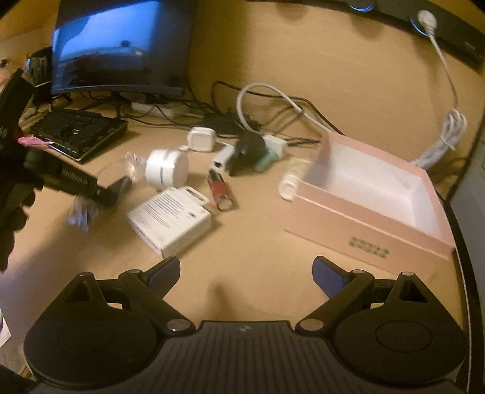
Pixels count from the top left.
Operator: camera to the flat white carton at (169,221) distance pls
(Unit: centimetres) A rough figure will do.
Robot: Around 22 cm.
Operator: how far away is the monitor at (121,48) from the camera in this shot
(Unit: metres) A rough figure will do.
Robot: It's 0.38 m away.
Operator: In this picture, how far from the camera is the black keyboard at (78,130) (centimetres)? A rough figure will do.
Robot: The depth is 38 cm.
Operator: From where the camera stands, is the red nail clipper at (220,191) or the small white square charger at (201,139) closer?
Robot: It looks like the red nail clipper is nearer.
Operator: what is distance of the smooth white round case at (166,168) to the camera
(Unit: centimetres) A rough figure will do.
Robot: I'd say 26 cm.
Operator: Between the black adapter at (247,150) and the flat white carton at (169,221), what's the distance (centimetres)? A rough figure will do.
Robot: That's roughly 17 cm.
